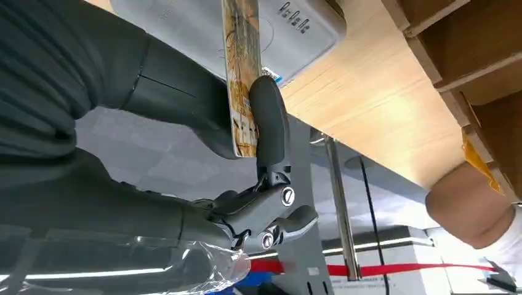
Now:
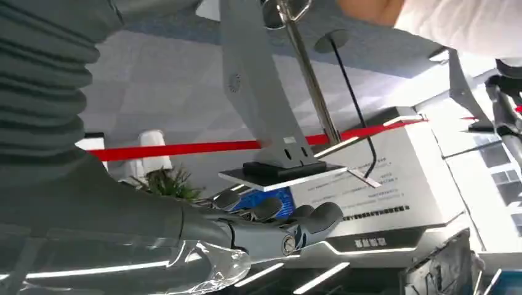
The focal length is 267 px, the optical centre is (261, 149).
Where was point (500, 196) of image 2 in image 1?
out of view
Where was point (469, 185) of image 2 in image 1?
out of view
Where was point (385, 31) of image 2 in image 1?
hidden
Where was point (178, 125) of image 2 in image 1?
[194, 196]
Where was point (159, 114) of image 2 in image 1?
[181, 183]
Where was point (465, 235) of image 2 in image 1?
out of view
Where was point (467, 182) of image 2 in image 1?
out of view
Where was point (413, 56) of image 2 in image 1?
hidden
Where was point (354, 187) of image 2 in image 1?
out of view
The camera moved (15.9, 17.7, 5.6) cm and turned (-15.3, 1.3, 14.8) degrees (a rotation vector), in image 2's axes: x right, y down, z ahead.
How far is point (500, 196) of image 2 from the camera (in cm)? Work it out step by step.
Same point in image 1: out of view, so can't triangulate
Estimated depth ≈ 479.9 cm
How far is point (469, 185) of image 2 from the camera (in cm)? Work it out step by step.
Same point in image 1: out of view, so can't triangulate
Estimated depth ≈ 509.9 cm
